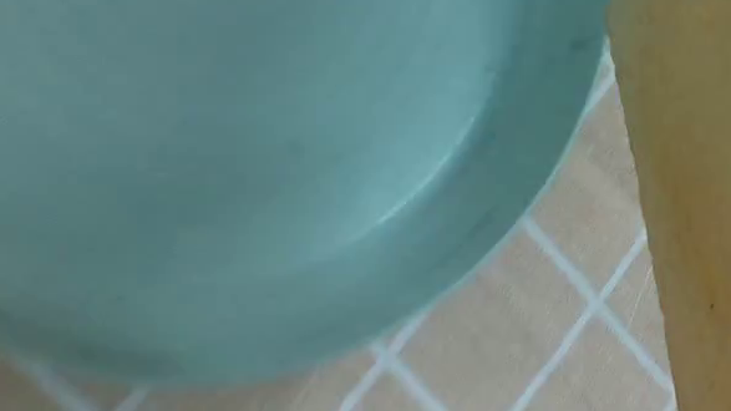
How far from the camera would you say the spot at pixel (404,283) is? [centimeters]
25.1 cm
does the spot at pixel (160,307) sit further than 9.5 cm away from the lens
yes
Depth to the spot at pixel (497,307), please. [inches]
10.8 in
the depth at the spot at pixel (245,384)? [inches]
9.0 in
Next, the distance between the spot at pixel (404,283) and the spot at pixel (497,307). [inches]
1.4 in
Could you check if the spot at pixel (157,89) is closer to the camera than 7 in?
no
